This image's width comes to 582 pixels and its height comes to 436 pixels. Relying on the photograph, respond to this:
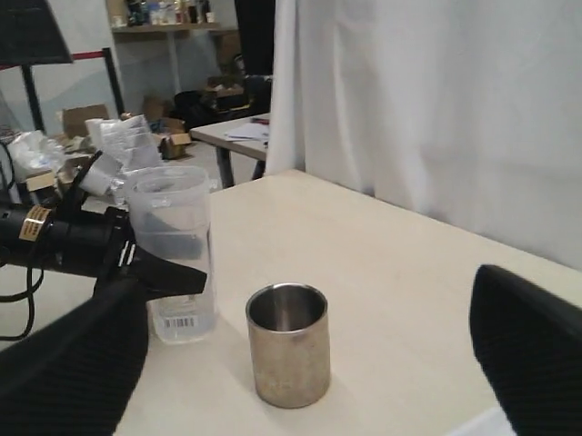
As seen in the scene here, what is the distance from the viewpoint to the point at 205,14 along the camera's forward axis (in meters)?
3.770

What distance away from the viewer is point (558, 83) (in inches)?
20.94

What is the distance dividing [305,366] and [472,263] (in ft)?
1.028

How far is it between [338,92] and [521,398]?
0.732m

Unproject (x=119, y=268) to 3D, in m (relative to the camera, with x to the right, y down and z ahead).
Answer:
(-0.152, 0.061, 0.401)

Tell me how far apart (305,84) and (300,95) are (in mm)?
35

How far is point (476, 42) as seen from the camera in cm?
59.7

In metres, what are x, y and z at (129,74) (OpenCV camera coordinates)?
(-1.350, -1.057, 3.797)

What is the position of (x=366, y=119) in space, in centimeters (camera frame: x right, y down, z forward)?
(13.1, -13.6, 76.4)

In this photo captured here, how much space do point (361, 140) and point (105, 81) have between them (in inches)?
136.52

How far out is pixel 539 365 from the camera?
90 millimetres

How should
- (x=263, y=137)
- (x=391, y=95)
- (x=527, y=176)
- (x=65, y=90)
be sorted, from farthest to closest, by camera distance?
(x=65, y=90) > (x=263, y=137) > (x=391, y=95) > (x=527, y=176)

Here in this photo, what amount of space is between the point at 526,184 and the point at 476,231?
0.344ft

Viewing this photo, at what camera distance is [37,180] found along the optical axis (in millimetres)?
3000

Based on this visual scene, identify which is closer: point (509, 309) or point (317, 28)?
point (509, 309)

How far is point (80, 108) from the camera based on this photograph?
3.478m

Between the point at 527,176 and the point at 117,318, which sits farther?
the point at 527,176

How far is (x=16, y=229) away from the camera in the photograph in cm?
38.7

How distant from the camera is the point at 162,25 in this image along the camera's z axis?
3.610 meters

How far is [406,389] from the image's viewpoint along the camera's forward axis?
394mm

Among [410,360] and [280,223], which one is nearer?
[410,360]

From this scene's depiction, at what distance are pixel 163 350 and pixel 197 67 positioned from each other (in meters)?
3.890

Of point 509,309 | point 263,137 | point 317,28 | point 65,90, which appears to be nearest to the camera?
point 509,309
